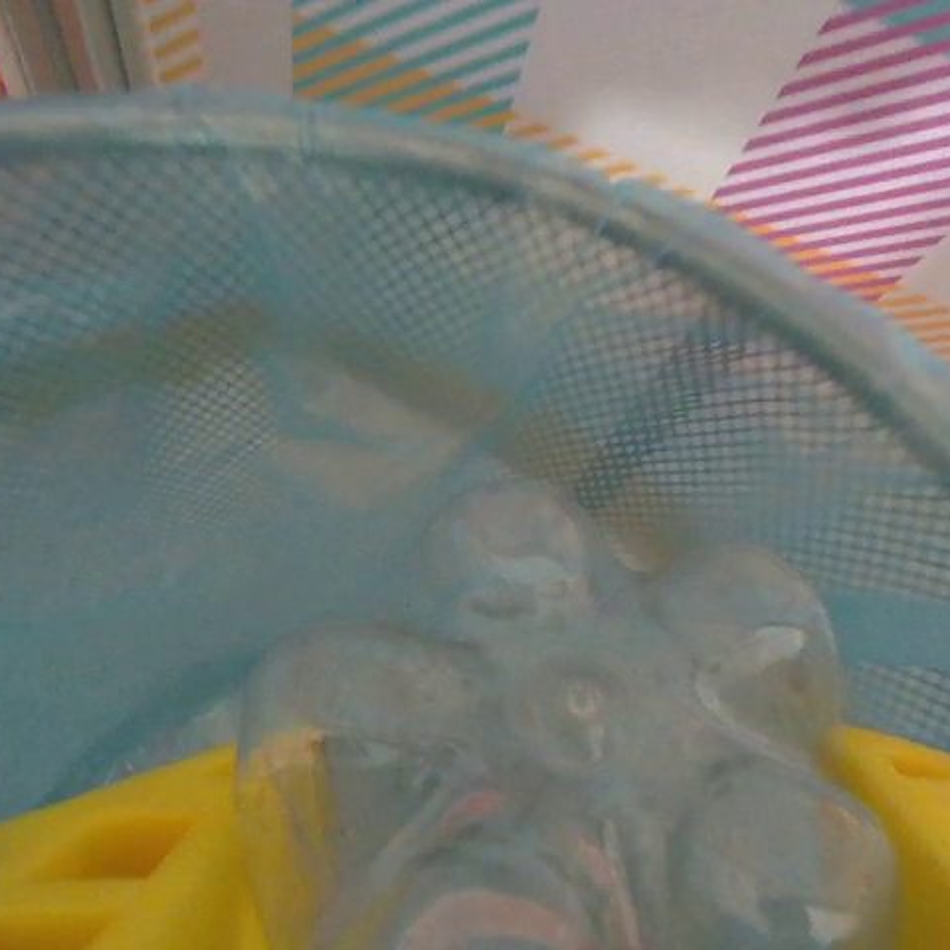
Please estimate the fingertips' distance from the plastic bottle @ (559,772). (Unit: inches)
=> Around 1.1 in, I'd say.
